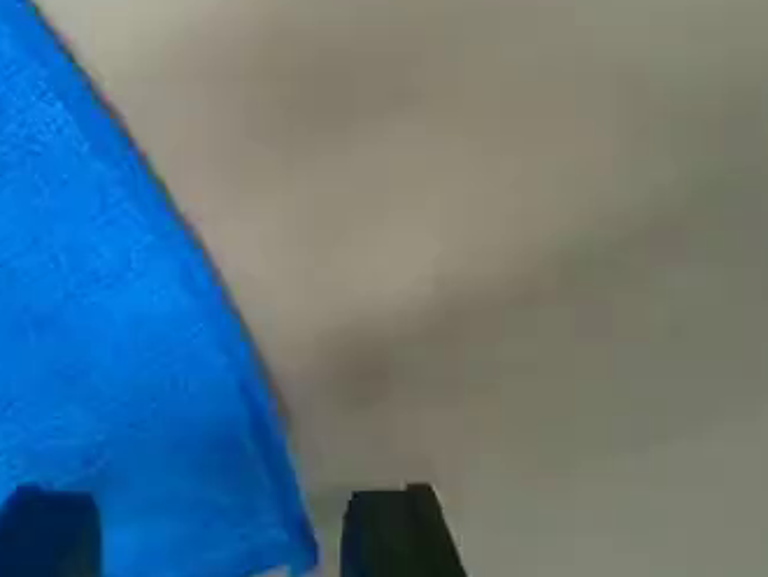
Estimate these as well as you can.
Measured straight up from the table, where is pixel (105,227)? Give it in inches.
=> It's 0.0 inches up.
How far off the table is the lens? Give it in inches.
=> The camera is at 6.3 inches.
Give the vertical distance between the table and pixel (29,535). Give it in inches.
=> It's 2.2 inches up.
